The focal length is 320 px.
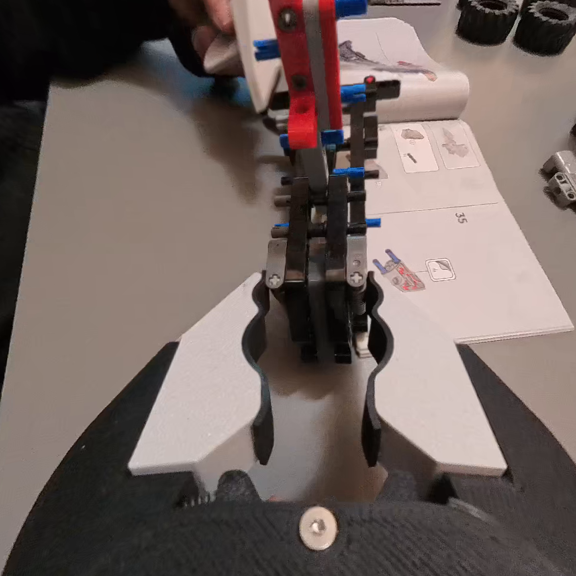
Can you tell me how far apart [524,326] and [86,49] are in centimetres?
41.1

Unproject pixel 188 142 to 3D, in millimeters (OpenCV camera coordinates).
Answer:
(-75, -113, 270)

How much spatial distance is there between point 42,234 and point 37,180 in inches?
2.06

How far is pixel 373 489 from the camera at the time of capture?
0.138 m

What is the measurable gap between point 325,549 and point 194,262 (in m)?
0.183

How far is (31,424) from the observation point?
165 mm

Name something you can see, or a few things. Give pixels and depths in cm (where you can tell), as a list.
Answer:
- half-built lego model [318, 209]
- open booklet [474, 272]: 19.3 cm
- counter [140, 251]: 21.6 cm

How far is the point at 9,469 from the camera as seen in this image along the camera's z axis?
0.509 feet

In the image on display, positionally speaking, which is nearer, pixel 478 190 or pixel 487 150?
pixel 478 190

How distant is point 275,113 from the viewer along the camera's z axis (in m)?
0.280

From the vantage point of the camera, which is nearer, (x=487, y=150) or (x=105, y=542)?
(x=105, y=542)

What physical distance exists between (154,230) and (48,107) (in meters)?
0.173

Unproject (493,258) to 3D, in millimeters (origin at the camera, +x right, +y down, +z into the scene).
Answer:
(134, -19, 197)

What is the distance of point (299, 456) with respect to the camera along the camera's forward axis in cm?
14.8

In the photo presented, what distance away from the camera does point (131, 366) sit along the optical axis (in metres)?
0.177

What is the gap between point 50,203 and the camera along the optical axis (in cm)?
24.1

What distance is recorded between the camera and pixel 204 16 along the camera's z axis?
0.874ft

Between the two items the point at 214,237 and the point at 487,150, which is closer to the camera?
the point at 214,237
